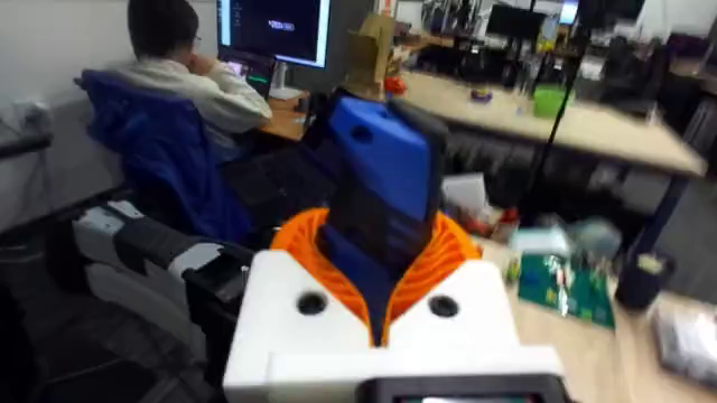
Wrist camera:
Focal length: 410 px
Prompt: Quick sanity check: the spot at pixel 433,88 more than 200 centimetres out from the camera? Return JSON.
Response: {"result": true}

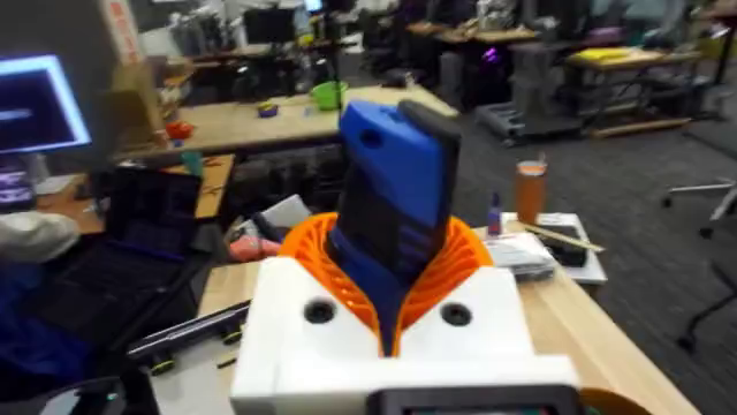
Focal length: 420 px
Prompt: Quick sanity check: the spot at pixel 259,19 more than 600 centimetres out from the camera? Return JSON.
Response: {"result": false}

